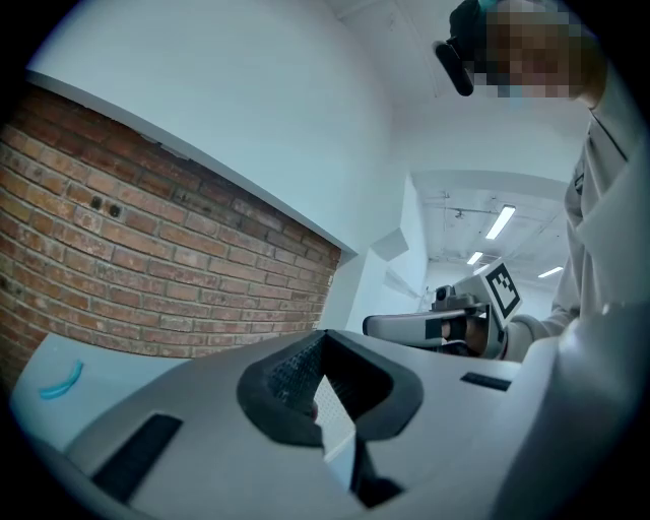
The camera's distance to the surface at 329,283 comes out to 0.995 metres.
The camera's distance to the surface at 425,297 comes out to 5.596 metres.
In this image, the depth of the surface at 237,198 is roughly 0.497 metres.
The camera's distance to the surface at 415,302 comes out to 5.158 metres.
